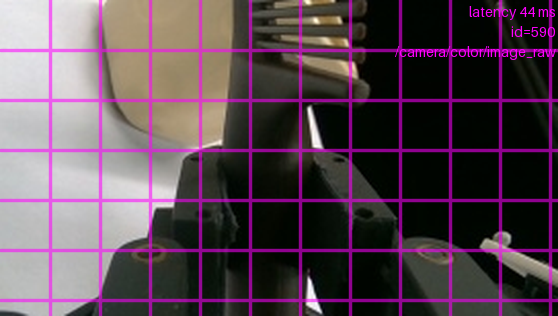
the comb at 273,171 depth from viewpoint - 9.4 centimetres.
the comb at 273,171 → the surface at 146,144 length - 16.6 centimetres.
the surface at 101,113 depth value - 21.6 centimetres.
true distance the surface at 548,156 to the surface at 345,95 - 120.8 centimetres.
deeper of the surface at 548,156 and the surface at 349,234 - The surface at 548,156.
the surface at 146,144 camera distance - 24.3 centimetres.
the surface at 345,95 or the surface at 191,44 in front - The surface at 345,95.
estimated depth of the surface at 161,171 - 24.7 centimetres.
